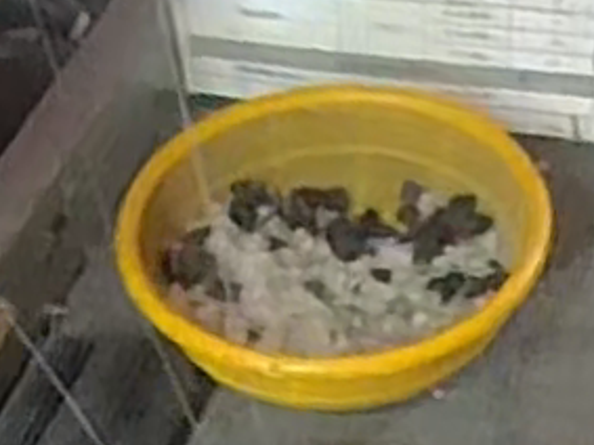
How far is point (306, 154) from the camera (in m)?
0.723
